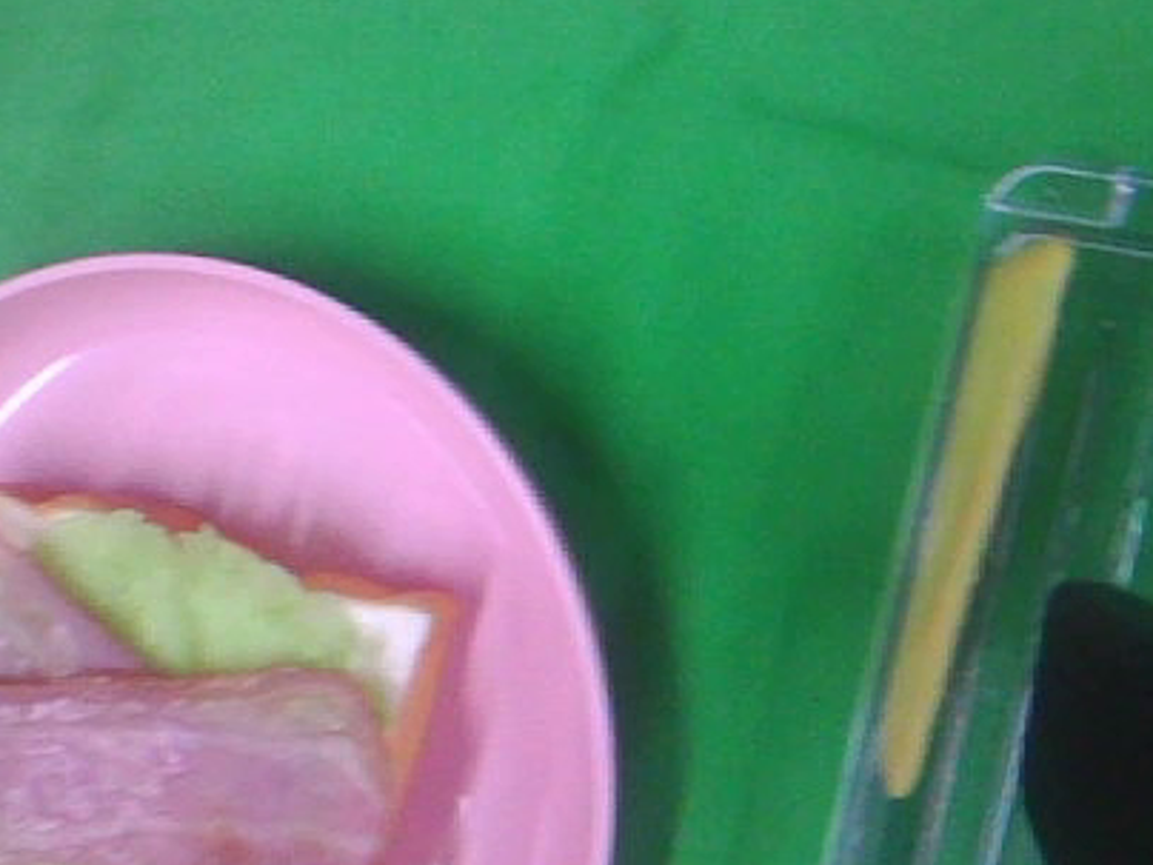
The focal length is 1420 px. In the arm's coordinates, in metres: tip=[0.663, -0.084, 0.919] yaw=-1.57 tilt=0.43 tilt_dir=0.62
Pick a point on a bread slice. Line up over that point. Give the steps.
Bread slice: pixel (406, 623)
Spot straight below the gripper: (660, 475)
Gap right in the picture ≈ -0.049 m
Gap up in the picture ≈ -0.029 m
Picture right, in the arm's axes = (cos(yaw), sin(yaw)) = (cos(-1.57), sin(-1.57)) = (0.001, -1.000)
Picture up, in the arm's axes = (-sin(yaw), cos(yaw)) = (1.000, 0.001)
Move = gap right × picture right + gap up × picture up = -0.049 × (0.001, -1.000) + (-0.029) × (1.000, 0.001) = (-0.029, 0.049) m
Target = tip + move = (0.663, -0.084) + (-0.029, 0.049) = (0.634, -0.035) m
Distance to move = √((-0.029)² + 0.049²) = 0.057 m
Already lined up (within 0.02 m)? 0.057 ≥ 0.02, so no
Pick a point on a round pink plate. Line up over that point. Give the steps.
Round pink plate: pixel (209, 386)
Spot straight below the gripper: (660, 475)
Gap right in the picture ≈ -0.103 m
Gap up in the picture ≈ 0.017 m
Picture right, in the arm's axes = (cos(yaw), sin(yaw)) = (cos(-1.57), sin(-1.57)) = (0.001, -1.000)
Picture up, in the arm's axes = (-sin(yaw), cos(yaw)) = (1.000, 0.001)
Move = gap right × picture right + gap up × picture up = -0.103 × (0.001, -1.000) + 0.017 × (1.000, 0.001) = (0.017, 0.103) m
Target = tip + move = (0.663, -0.084) + (0.017, 0.103) = (0.680, 0.019) m
Distance to move = √(0.017² + 0.103²) = 0.104 m
Already lined up (within 0.02 m)? 0.104 ≥ 0.02, so no
